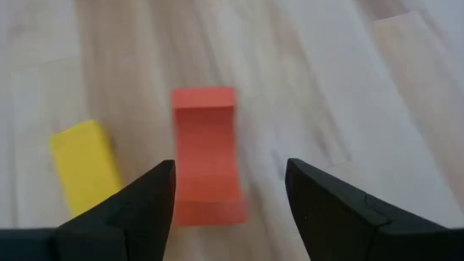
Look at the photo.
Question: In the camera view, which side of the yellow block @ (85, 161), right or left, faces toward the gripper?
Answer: right

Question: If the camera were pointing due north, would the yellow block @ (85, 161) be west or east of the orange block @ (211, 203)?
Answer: west

